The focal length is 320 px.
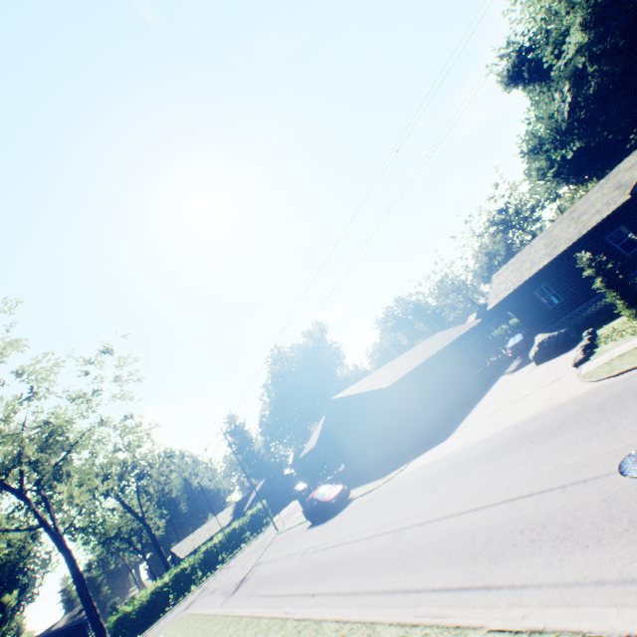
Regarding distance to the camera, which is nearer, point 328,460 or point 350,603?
point 350,603

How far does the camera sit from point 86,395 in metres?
22.9

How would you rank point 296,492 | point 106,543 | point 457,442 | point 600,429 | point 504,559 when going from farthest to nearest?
1. point 106,543
2. point 296,492
3. point 457,442
4. point 600,429
5. point 504,559

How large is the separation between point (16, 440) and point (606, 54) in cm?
5443

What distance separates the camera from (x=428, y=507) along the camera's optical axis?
11.3 meters

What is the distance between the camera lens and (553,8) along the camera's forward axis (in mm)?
30406

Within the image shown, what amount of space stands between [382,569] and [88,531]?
1043 inches

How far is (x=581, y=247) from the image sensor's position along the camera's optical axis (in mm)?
20281

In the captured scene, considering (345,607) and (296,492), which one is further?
(296,492)

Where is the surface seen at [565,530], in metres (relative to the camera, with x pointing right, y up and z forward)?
(4.54, -3.90, 5.85)

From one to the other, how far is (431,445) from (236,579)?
18263 millimetres

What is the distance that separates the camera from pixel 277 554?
865 inches

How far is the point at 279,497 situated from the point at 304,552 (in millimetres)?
44410

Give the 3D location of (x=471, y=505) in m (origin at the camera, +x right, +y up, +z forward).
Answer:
(4.42, -5.40, 9.21)

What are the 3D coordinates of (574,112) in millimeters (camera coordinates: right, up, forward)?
(24656, 19773, 30641)

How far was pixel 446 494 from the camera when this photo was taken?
11.2 meters

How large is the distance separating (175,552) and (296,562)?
4872 centimetres

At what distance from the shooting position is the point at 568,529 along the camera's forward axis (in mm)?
5844

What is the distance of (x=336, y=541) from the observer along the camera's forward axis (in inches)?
591

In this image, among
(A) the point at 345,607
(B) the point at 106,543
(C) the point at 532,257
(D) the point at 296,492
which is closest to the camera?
(A) the point at 345,607

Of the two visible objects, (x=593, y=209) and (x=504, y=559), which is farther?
(x=593, y=209)

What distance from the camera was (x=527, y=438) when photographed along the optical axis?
35.2ft

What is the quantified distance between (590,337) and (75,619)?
63465 millimetres
